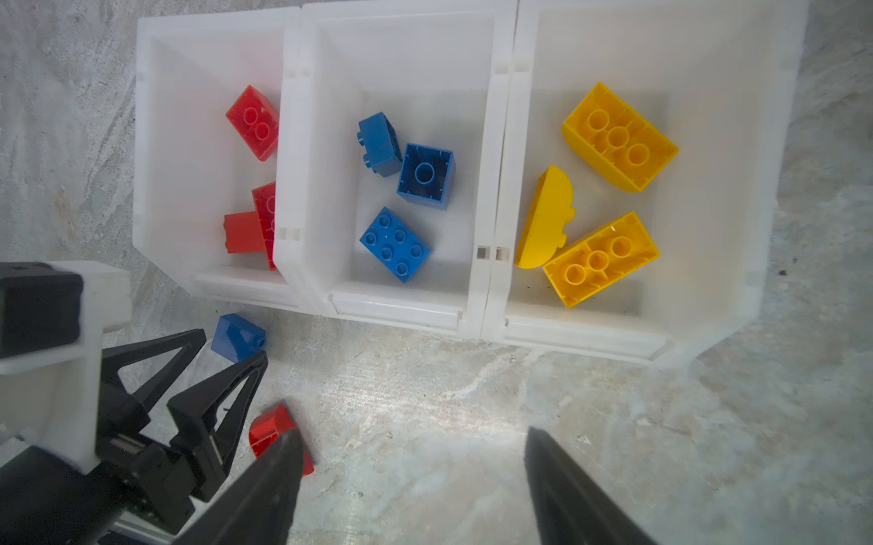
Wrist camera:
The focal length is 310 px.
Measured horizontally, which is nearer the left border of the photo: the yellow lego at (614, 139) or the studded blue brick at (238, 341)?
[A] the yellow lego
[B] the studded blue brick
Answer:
[B] the studded blue brick
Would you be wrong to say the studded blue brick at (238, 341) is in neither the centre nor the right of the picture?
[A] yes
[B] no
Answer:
[B] no
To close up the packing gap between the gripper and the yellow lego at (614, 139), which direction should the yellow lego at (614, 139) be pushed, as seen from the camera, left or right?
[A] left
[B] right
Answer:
[A] left
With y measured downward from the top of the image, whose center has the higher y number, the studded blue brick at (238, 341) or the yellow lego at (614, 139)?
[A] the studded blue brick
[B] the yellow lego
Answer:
[A] the studded blue brick
